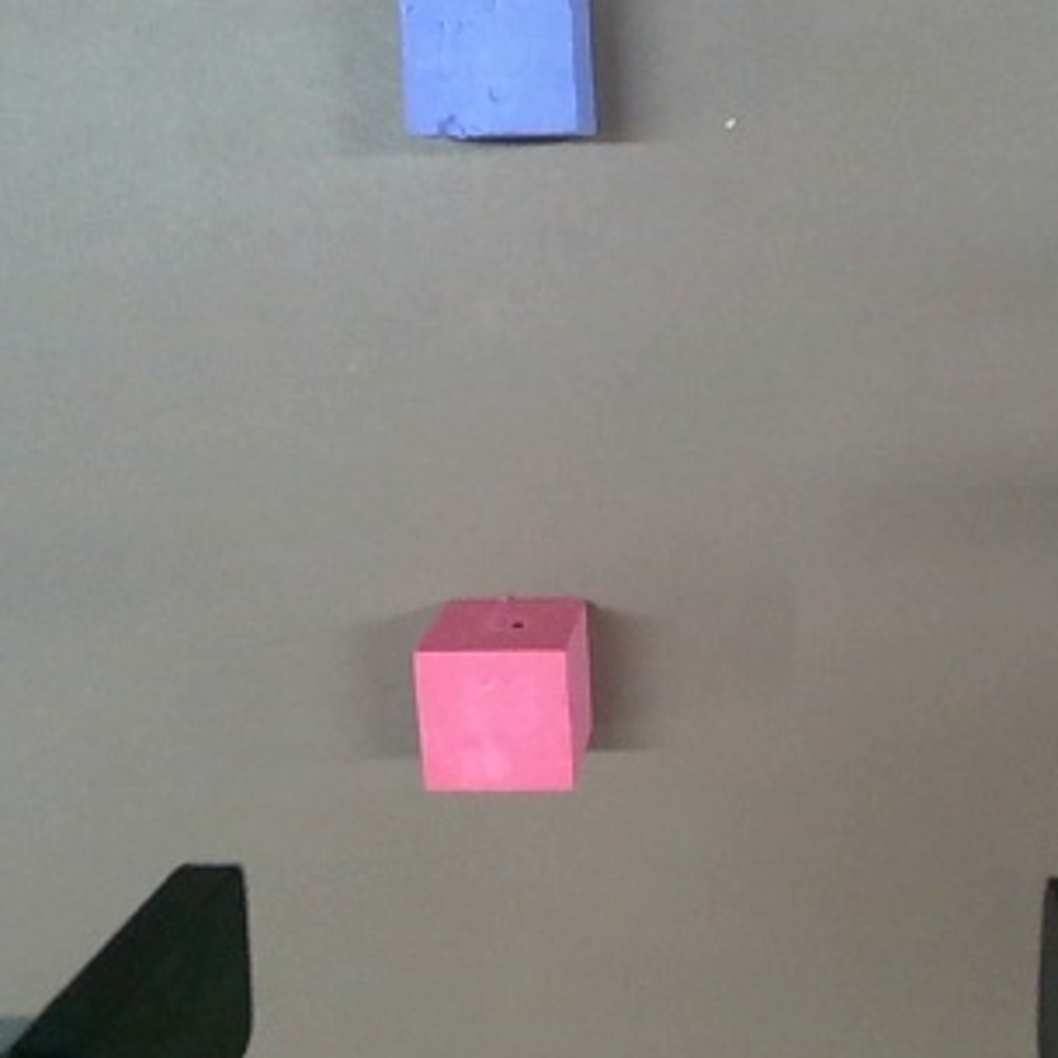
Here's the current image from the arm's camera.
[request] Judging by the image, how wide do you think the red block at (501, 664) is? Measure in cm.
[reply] About 6.6 centimeters across.
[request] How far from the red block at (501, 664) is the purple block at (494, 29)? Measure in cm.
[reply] I'd say 23.5 centimeters.
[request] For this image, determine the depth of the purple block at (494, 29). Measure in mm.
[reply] It's roughly 469 millimeters from the lens.
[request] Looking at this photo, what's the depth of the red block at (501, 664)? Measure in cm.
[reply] Roughly 51.8 centimeters from the viewpoint.
